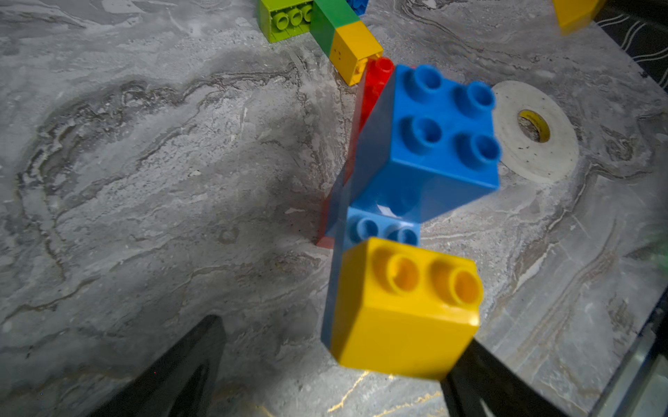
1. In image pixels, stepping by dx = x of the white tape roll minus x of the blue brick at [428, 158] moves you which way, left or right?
Right
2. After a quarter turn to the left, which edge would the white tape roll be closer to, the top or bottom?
Top
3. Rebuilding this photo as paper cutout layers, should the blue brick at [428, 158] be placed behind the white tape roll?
No
